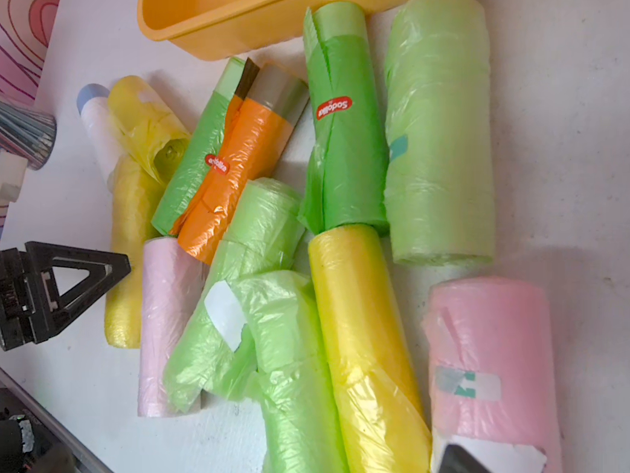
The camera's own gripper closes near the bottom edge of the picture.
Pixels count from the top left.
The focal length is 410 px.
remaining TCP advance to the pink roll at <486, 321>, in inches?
3.4
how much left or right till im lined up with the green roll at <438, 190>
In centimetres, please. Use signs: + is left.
-9.1
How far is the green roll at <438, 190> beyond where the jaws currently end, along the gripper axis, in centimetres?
13.2
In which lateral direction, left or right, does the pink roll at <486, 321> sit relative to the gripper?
right
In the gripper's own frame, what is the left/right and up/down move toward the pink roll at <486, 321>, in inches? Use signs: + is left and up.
[-4.0, -1.0]
